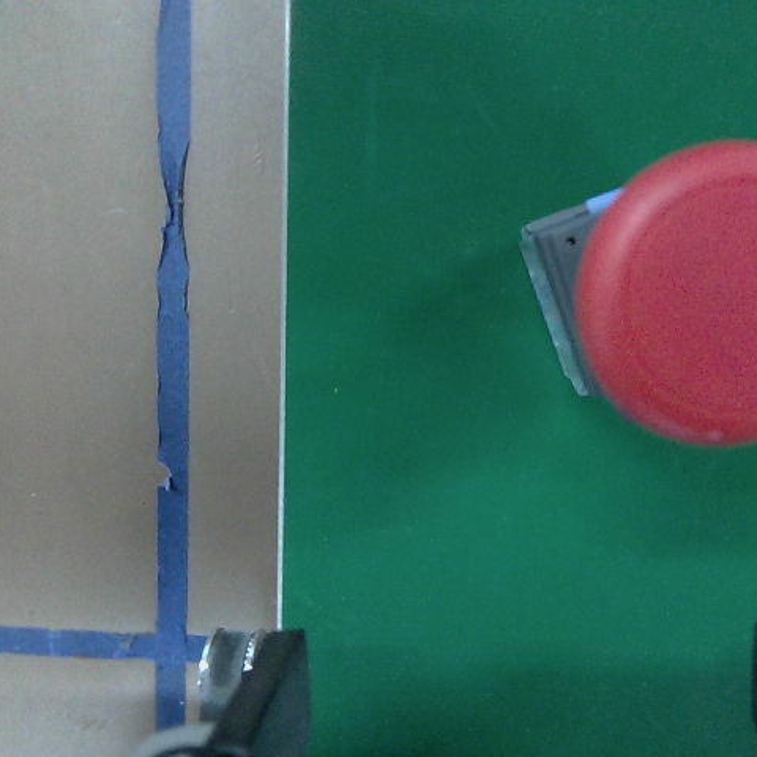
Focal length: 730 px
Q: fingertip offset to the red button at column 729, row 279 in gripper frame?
3.0 cm right, 7.8 cm up, 3.3 cm back
